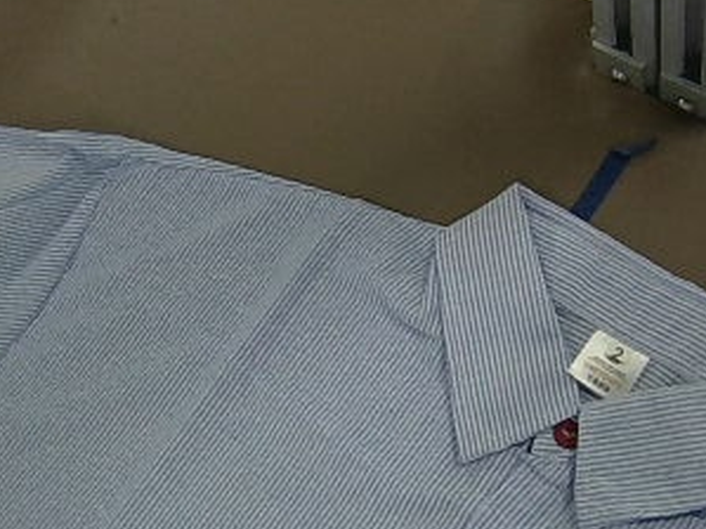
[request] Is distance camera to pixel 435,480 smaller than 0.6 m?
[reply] Yep
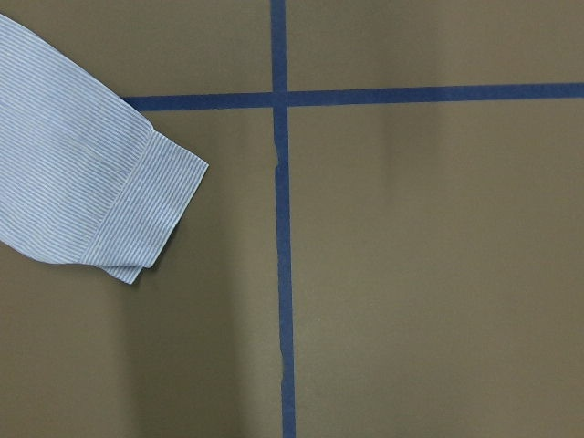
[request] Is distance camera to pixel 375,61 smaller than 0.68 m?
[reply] Yep
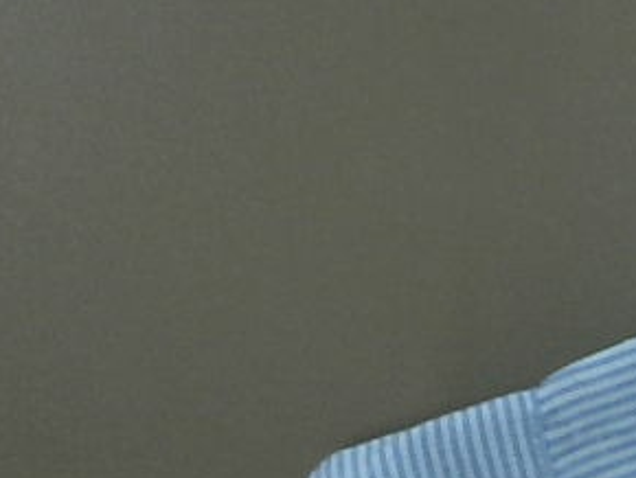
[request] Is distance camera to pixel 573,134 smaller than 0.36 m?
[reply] Yep
